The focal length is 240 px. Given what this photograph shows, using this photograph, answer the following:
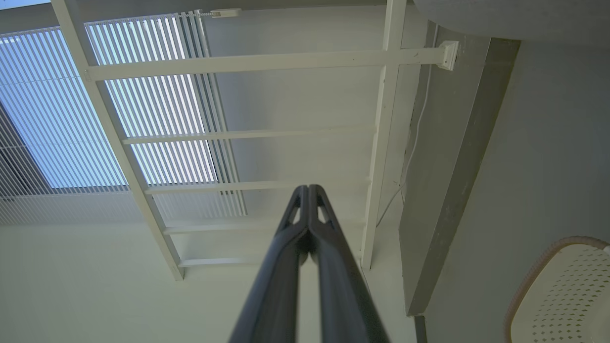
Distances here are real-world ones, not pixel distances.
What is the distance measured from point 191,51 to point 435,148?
2.591ft

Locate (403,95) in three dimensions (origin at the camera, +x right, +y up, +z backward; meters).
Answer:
(0.336, 0.259, -0.830)

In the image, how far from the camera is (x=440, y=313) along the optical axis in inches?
34.16

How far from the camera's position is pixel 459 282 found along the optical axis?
0.746 metres

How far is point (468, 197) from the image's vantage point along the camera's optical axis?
68.9 cm

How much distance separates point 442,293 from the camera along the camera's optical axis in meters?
0.852

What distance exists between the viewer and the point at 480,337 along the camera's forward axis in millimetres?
658

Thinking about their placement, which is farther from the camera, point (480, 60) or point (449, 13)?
point (480, 60)

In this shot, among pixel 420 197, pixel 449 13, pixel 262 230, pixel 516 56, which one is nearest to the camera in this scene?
pixel 449 13

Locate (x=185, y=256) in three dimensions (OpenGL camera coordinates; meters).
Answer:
(-0.545, -0.387, -1.081)

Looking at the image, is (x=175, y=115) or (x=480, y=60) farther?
(x=175, y=115)

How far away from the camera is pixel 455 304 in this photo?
77.0 centimetres

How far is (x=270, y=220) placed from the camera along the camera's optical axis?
111.6 centimetres

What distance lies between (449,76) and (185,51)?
75.8 cm

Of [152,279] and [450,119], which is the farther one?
[152,279]

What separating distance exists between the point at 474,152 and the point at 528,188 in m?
0.170

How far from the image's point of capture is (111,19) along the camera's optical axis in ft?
2.173

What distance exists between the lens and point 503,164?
554 mm

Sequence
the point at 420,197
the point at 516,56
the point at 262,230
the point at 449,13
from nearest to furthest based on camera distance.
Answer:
the point at 449,13
the point at 516,56
the point at 420,197
the point at 262,230

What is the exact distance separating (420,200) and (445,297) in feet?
1.170

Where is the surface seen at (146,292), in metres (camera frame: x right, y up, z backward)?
(-0.684, -0.523, -1.003)

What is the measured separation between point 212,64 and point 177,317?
982 millimetres

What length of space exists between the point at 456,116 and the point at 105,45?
1.037 m
